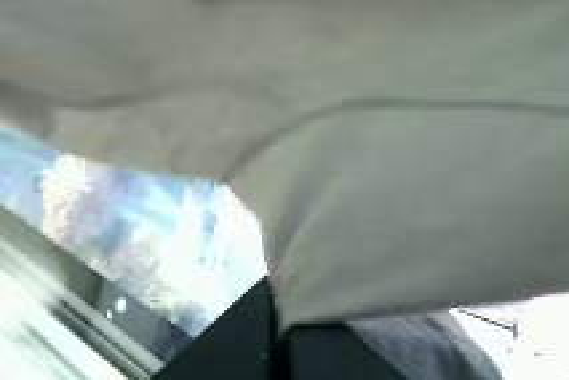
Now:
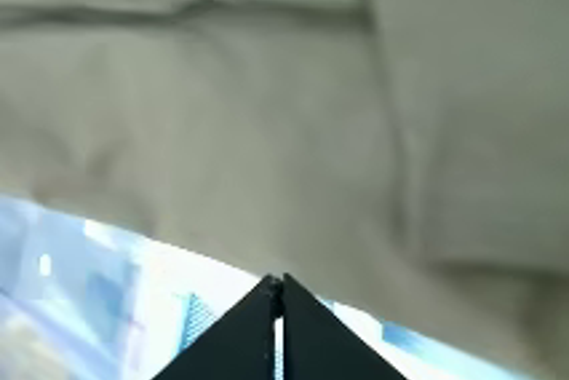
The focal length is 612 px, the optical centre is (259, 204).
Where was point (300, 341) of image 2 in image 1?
on the gripper
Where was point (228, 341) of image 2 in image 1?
on the gripper
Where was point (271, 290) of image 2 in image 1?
on the gripper
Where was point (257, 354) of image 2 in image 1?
on the gripper
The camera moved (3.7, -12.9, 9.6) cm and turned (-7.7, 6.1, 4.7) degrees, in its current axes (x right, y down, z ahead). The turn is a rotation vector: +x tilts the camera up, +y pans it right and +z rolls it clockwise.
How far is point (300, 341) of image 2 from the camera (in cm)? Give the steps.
Match in image 1: it moves with the camera, so can't triangulate
Estimated depth ≈ 12.5 cm
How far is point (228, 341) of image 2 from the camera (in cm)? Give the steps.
Match in image 1: it moves with the camera, so can't triangulate
Estimated depth ≈ 12.2 cm
